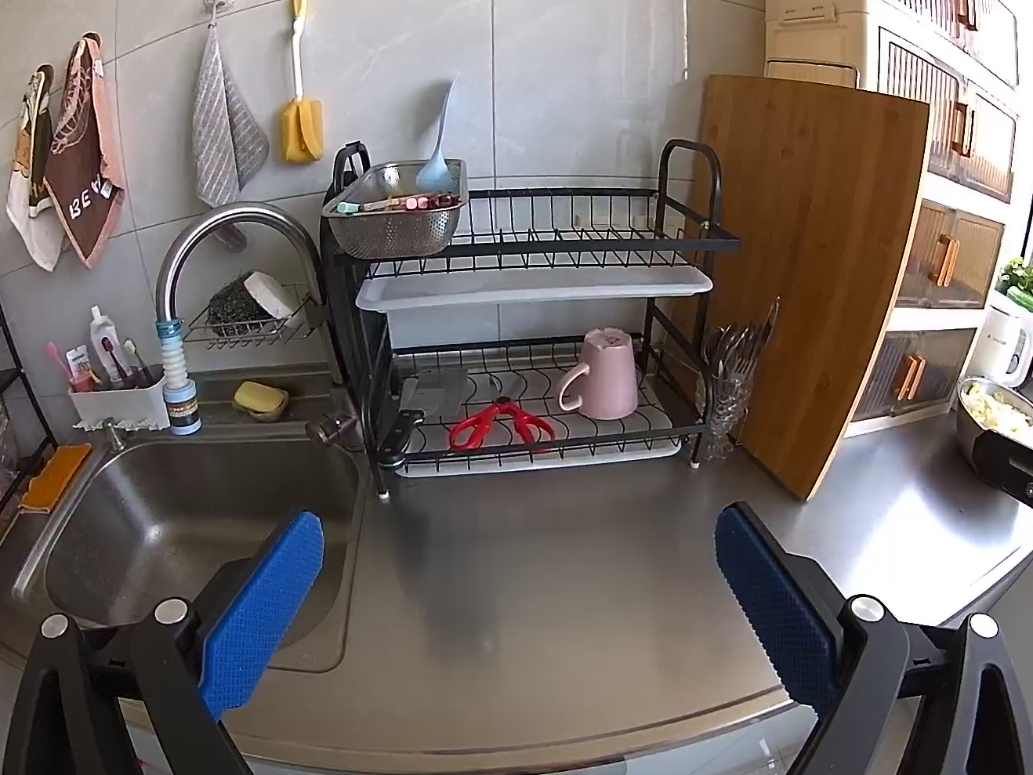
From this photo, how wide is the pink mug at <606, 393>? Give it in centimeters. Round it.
About 9 centimeters, judging by the image.
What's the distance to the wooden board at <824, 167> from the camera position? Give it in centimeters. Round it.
43 centimeters from the camera.
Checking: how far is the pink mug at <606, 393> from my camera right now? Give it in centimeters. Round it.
Its depth is about 62 centimeters.
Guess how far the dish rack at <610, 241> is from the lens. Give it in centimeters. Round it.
It's about 42 centimeters away.
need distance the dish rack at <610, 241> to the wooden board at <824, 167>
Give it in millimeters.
Just about 287 millimeters.
